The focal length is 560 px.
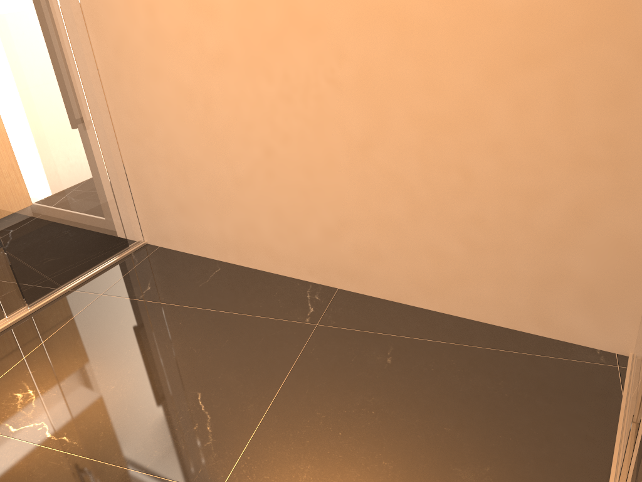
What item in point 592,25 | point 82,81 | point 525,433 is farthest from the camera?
point 82,81

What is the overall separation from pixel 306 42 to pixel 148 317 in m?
1.62

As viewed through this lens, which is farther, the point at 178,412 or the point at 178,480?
the point at 178,412

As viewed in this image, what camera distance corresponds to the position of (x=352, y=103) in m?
2.48

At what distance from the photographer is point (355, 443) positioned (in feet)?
6.81

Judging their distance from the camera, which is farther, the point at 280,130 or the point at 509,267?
the point at 280,130

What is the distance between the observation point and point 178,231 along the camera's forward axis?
3.52 m

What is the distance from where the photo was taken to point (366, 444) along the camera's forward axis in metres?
2.06

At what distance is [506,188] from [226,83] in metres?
1.46

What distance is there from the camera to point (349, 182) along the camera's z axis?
106 inches

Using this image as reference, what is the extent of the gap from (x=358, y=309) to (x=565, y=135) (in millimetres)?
1286

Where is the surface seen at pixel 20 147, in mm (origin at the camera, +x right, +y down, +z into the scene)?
(-1568, -489, 2899)

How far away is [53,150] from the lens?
10.1 feet

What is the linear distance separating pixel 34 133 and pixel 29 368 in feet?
4.01

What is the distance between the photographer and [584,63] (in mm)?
1948

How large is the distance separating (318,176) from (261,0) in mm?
842

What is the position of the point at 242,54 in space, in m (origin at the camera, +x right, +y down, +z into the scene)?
(-0.38, -0.89, 2.67)

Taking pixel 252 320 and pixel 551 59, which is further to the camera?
pixel 252 320

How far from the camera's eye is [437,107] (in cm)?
229

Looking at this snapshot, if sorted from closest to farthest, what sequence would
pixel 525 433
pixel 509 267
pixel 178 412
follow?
pixel 525 433, pixel 178 412, pixel 509 267

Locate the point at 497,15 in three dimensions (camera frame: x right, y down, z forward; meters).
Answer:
(0.64, -0.82, 2.02)

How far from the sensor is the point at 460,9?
6.82 ft

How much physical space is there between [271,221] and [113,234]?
113cm
